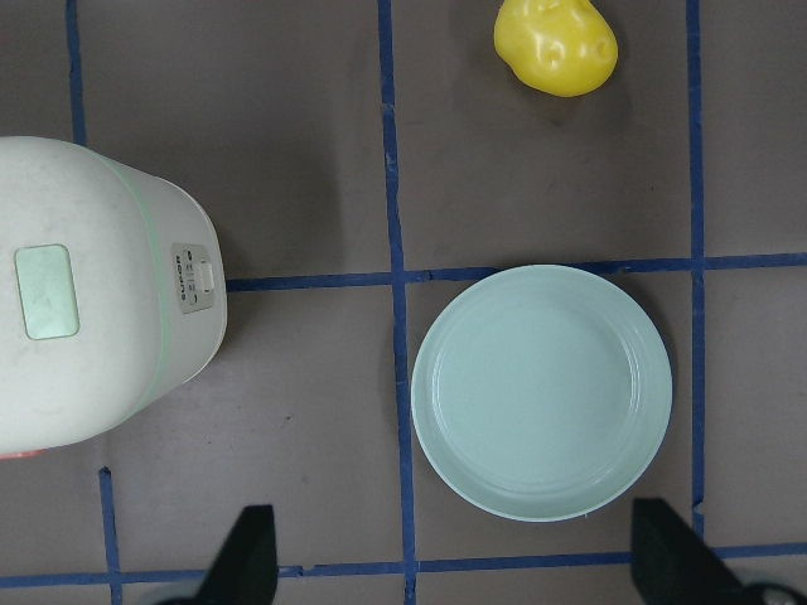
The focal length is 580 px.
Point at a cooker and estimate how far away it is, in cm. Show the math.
Position in the image: (88, 316)
Edge pixels: (114, 160), (114, 427)
Size in the image = 427 - 160 = 267 px
Real size: about 14.5 cm
Distance = focal length * real size / size in the image = 580 * 14.5 / 267 = 31.5 cm
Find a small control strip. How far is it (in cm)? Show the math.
Position in the image: (193, 281)
Edge pixels: (190, 244), (200, 310)
Size in the image = sqrt((200 - 190)^2 + (310 - 244)^2) = 67 px
Real size: about 4.2 cm
Distance = focal length * real size / size in the image = 580 * 4.2 / 67 = 36.4 cm
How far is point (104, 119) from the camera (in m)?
0.456
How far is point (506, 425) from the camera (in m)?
0.464
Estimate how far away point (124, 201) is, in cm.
29.9
